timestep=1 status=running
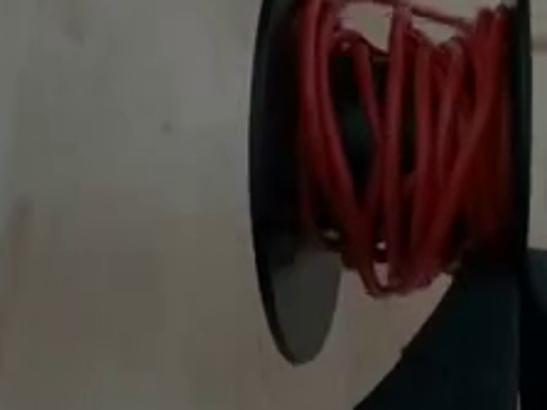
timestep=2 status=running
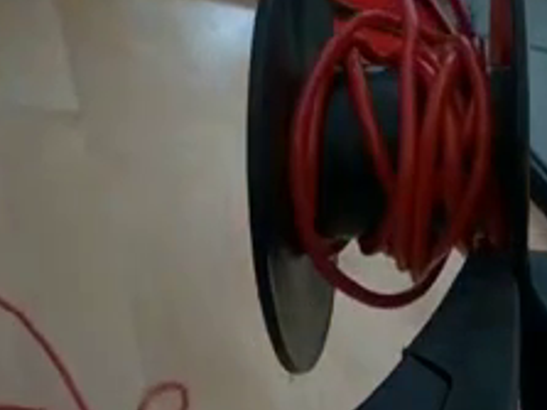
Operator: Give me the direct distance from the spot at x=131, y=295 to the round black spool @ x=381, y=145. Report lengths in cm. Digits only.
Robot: 25.5
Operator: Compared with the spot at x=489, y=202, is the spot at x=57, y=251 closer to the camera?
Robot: No.
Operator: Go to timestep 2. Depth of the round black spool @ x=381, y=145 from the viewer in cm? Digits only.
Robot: 11.2
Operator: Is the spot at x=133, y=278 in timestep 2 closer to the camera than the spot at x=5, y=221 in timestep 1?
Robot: No.
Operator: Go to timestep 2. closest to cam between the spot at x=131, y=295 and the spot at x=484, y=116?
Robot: spot at x=484, y=116
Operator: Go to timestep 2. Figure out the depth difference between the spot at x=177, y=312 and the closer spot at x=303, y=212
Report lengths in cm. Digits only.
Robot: 23.9
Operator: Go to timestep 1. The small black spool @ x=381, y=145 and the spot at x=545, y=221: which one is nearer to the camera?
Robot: small black spool @ x=381, y=145
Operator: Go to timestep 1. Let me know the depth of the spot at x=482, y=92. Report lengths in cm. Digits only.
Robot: 10.7
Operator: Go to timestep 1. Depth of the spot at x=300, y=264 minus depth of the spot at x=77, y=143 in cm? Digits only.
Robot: -10.5
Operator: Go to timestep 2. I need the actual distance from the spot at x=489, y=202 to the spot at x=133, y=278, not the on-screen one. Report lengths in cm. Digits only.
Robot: 26.5
